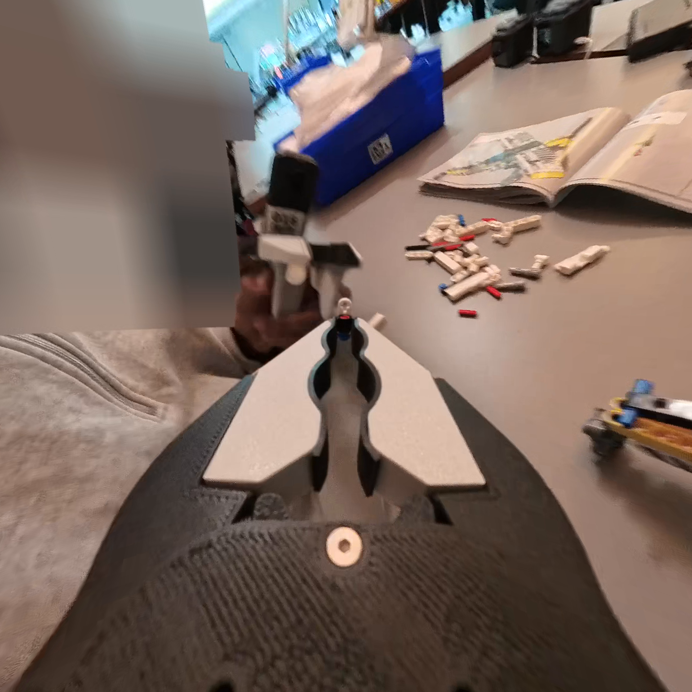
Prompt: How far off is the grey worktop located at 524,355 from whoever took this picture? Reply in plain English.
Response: The camera is 21.2 centimetres from the grey worktop located at 524,355.

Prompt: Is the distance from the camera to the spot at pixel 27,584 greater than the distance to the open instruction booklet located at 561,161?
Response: no

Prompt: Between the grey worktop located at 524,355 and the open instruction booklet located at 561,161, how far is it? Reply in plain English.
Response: Just about 22.3 centimetres.

